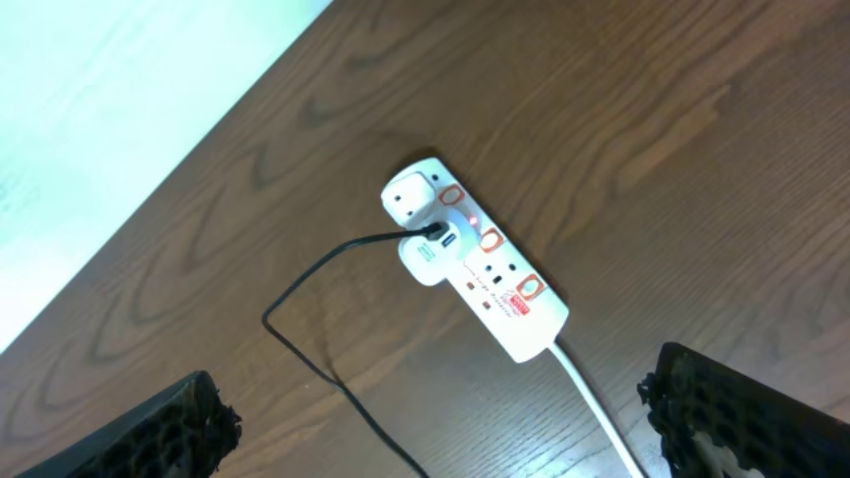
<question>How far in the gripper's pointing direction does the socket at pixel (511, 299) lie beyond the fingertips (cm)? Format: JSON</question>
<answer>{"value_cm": 25.4}</answer>
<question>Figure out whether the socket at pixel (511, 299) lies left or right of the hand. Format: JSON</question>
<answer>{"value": "right"}</answer>
